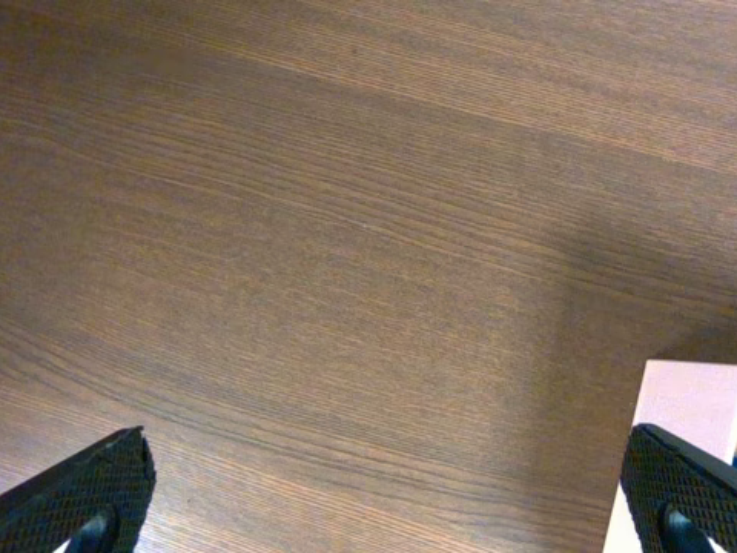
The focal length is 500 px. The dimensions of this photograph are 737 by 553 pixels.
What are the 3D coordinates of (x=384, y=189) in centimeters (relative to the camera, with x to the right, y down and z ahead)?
(1.2, -6.2, 36.0)

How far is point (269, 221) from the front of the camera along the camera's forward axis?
1.202 feet

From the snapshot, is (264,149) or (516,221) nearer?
(516,221)

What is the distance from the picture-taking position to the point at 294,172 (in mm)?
370

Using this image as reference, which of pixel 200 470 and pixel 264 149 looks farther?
pixel 264 149

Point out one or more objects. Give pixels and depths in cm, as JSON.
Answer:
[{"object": "container", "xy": [690, 407], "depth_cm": 25.3}]

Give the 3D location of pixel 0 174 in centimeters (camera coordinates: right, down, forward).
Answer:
(-28.5, -7.9, 39.7)

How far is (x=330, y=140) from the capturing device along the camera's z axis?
370 mm

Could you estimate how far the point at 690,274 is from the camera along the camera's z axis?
12.84 inches

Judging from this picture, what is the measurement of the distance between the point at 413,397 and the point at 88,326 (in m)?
0.241

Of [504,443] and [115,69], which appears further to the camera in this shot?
[115,69]

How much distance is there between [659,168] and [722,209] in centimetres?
5.1

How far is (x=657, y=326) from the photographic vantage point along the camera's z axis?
324mm

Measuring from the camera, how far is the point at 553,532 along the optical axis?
31.4 cm

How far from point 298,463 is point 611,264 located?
0.253 metres

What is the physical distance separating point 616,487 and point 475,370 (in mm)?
116

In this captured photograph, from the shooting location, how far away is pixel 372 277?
35.2 cm

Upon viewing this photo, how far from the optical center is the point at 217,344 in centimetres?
35.8
